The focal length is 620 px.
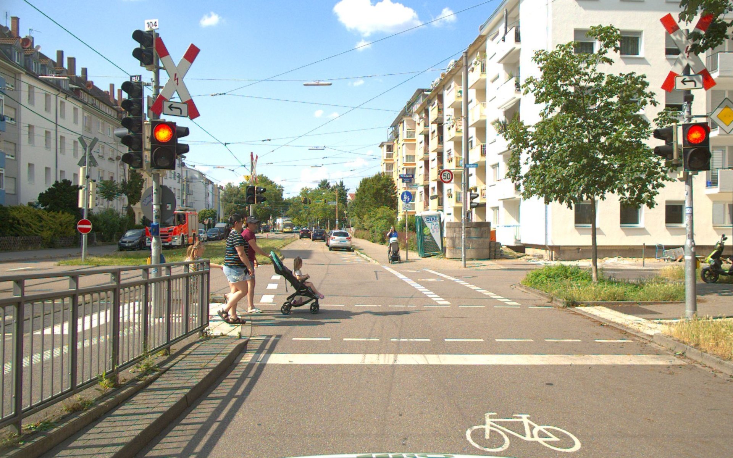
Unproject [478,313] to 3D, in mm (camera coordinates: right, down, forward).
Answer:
(1895, 1505, 10962)

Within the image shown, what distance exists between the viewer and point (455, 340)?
27.3ft

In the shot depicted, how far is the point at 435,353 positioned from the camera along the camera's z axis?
748 centimetres

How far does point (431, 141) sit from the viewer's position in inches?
2421

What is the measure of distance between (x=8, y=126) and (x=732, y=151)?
168 ft

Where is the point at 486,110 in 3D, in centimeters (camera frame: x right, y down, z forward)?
(798, -759, 4296)

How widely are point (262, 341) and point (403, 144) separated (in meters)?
68.9

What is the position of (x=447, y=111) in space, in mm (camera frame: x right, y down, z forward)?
(6886, -10001, 56691)

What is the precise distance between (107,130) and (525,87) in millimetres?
66985

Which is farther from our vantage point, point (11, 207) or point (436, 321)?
point (11, 207)

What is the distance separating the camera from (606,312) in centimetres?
1112

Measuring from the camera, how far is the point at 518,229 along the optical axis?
39011 mm

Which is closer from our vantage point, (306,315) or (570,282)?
(306,315)

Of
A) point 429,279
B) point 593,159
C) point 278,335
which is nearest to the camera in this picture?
point 278,335

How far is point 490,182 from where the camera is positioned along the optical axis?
4252cm

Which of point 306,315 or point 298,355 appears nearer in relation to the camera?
point 298,355

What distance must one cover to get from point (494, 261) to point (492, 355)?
21708mm

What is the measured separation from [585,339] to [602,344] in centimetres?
35

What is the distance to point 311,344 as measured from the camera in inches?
311

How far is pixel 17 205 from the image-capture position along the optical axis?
167ft

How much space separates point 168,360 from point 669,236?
30792 mm

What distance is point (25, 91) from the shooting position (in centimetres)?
5181

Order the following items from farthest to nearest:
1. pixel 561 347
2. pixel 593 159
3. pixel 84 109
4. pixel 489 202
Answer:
pixel 84 109, pixel 489 202, pixel 593 159, pixel 561 347
